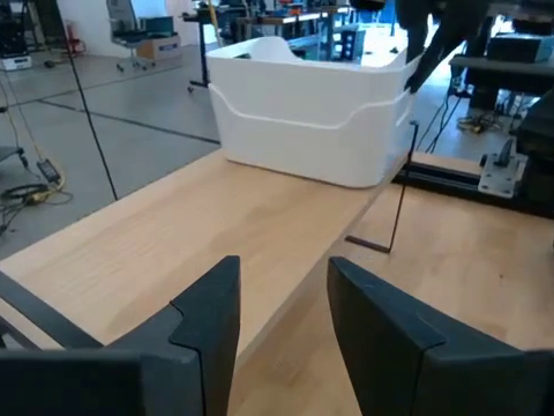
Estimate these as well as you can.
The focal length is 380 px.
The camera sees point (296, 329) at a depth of 40.0 cm.
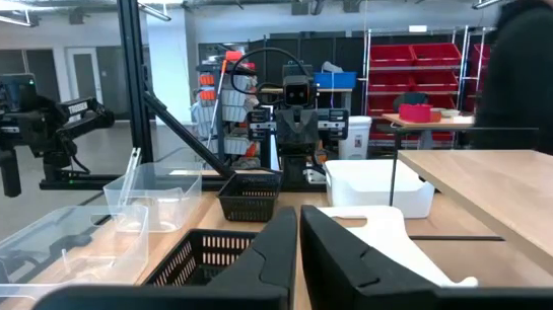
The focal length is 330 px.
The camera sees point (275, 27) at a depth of 440.7 cm.
